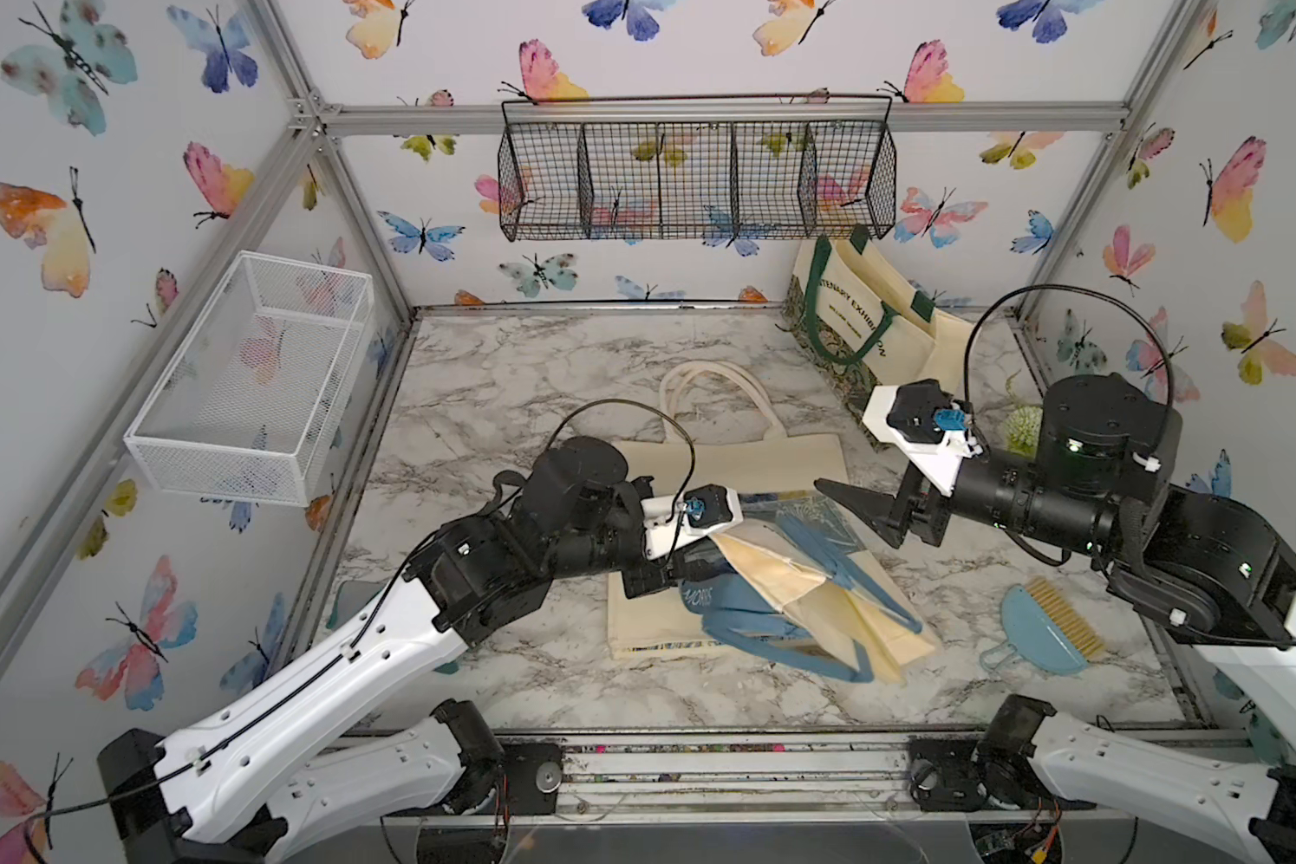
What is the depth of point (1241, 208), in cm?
78.0
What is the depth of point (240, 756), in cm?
40.3
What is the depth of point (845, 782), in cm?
76.0
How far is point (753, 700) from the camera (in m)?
0.814
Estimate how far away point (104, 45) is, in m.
0.655
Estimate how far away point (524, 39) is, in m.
0.896
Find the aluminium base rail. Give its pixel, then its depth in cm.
(960, 776), 75.0 cm
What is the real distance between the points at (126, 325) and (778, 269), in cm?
92.2
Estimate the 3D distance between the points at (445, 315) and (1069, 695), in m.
1.166
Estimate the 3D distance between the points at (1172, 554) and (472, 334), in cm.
108.4
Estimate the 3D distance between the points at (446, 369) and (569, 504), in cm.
74.9
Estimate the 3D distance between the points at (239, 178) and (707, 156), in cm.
62.8
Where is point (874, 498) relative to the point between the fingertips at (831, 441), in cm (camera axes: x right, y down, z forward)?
1.5, 3.5, -7.0
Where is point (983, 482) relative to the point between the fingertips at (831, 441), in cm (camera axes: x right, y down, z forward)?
8.8, 2.0, -8.8
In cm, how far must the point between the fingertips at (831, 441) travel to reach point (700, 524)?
13.1
